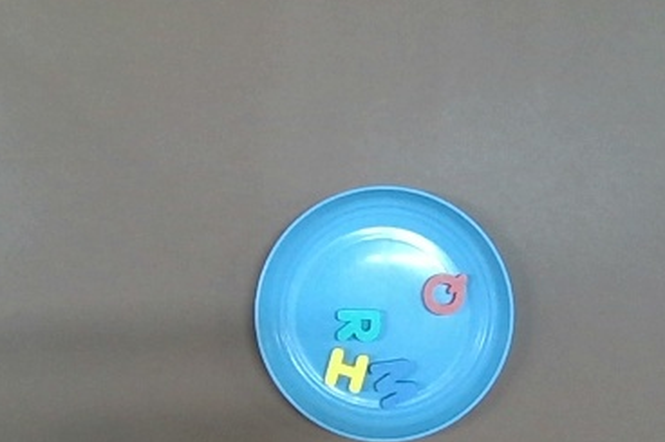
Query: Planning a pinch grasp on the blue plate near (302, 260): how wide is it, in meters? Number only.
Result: 0.197
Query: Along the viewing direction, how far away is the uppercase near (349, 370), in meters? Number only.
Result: 0.554
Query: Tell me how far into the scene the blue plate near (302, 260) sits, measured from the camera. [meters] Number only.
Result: 0.546
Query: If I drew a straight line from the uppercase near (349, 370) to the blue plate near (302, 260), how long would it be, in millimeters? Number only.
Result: 94
